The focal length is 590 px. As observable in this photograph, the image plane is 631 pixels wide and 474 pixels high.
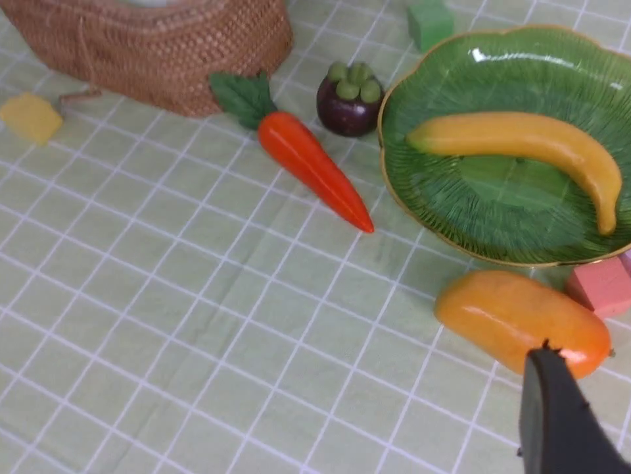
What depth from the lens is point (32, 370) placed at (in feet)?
1.633

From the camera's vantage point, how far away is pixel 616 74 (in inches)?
20.09

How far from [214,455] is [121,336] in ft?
0.421

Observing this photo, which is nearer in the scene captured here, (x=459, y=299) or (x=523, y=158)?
(x=459, y=299)

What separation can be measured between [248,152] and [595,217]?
1.034ft

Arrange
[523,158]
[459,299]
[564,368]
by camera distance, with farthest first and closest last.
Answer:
[523,158] > [459,299] > [564,368]

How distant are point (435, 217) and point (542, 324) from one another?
0.137 metres

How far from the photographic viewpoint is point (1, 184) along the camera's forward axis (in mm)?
597

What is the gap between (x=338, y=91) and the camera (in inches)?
20.33

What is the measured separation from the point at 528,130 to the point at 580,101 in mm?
105

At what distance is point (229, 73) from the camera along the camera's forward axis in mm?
549

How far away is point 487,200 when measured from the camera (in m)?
0.505

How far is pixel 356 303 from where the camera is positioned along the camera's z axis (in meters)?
0.481

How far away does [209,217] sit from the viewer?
21.34 inches

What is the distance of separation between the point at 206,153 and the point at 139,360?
0.201 metres

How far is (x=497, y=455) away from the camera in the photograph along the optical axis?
1.343 ft

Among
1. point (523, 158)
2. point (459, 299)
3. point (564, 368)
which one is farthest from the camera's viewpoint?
point (523, 158)

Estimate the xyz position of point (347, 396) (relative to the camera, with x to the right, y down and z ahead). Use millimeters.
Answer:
(24, 120, 446)

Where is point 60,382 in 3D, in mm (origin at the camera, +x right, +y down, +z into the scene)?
(-199, 114, 489)

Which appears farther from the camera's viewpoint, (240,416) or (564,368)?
(240,416)

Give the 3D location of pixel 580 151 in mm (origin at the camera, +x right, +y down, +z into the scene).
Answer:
(206, -67, 451)

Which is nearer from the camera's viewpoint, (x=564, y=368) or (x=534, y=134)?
(x=564, y=368)

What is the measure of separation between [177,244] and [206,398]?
14.1 cm
